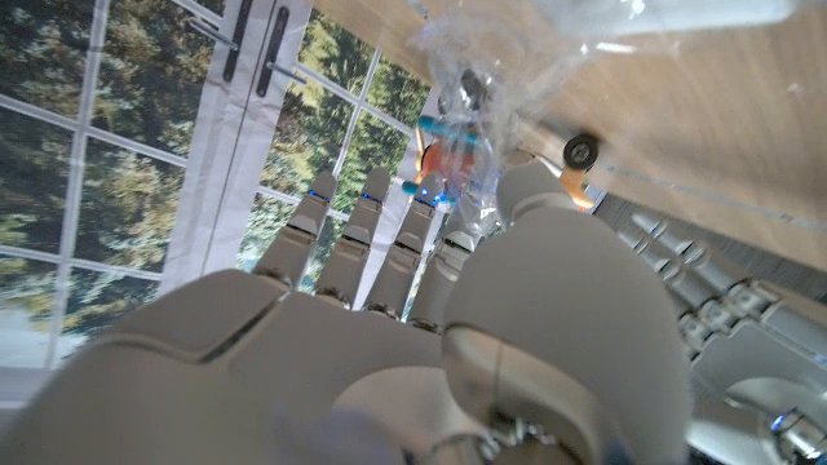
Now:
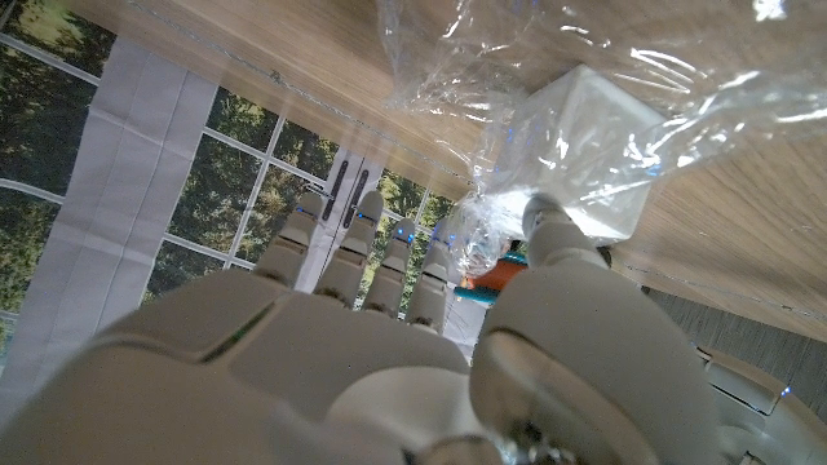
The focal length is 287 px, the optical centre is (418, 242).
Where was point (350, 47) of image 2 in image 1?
out of view
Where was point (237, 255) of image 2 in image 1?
[93, 123]
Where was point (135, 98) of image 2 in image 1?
out of view
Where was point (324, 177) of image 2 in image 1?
[219, 10]
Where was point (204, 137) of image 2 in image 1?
out of view
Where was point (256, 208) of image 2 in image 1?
[109, 50]
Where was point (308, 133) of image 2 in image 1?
out of view
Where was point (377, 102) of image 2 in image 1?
out of view
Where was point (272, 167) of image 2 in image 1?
out of view
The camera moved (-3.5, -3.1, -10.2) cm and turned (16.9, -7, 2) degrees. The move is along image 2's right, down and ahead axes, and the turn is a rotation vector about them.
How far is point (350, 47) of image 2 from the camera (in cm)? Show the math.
Match in image 1: out of view, so can't triangulate
Depth by eye ≈ 18.7 cm
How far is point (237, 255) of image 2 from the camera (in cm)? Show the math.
Match in image 1: (93, 123)
Lens distortion: small, but non-square pixels can throw off triangulation
Depth by eye ≈ 57.8 cm
